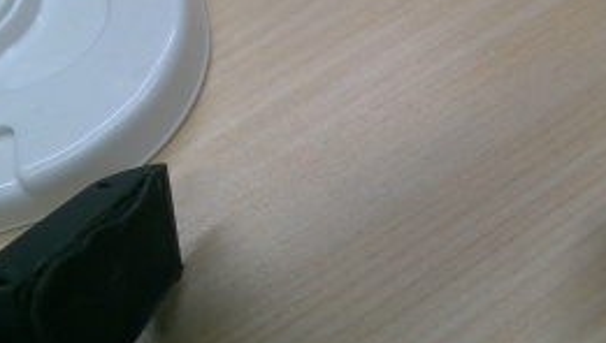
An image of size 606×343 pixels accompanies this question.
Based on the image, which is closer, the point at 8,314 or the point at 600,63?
the point at 8,314

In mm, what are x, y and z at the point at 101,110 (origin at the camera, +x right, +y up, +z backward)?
(-39, 12, -106)

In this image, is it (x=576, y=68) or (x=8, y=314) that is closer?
(x=8, y=314)

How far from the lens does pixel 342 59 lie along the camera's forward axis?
0.393 feet

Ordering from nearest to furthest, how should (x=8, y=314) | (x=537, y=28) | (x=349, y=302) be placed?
(x=8, y=314) → (x=349, y=302) → (x=537, y=28)

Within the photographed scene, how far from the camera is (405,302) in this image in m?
0.095

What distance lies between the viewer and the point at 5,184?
10.3cm

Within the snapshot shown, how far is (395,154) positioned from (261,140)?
3.0 centimetres

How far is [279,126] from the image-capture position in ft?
0.376

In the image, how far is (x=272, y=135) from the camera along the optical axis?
0.114 metres

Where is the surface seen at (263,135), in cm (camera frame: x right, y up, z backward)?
(-0.8, 0.8, -11.4)

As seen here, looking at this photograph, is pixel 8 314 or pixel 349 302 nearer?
pixel 8 314

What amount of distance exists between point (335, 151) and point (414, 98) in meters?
0.022

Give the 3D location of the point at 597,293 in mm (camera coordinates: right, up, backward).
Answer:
(57, -24, -90)

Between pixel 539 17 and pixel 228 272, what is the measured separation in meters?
0.095

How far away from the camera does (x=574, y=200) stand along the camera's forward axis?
3.86 inches

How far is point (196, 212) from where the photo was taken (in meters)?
0.109

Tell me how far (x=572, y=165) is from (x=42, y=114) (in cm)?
10.9

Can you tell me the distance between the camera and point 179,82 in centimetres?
11.3

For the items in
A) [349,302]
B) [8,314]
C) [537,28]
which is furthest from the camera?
[537,28]

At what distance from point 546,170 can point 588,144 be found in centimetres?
1.2

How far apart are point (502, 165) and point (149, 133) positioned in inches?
2.94

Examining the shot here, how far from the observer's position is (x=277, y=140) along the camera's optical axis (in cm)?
11.3
